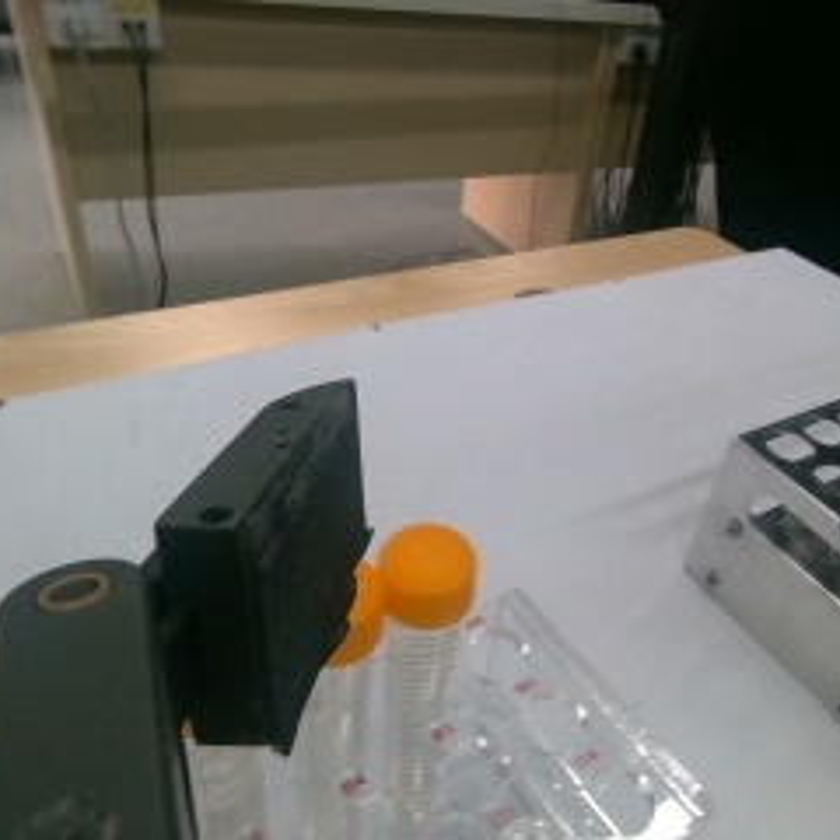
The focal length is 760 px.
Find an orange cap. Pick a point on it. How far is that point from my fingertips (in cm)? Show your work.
Where the fingertips would meet: pixel (597, 463), depth ≈ 11.2 cm
Orange cap: pixel (428, 558), depth ≈ 15.7 cm
Ahead = object depth − fingertip depth = 15.7 − 11.2 = 4.5 cm
Right of the fingertips ≈ -3.0 cm
Down from the fingertips ≈ 2.2 cm
Straight-line distance = √(ahead² + right² + down²) = √(4.5² + (-3.0)² + 2.2²) = 5.8 cm
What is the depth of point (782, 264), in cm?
64.4
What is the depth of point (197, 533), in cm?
6.8
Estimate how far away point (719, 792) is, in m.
0.253
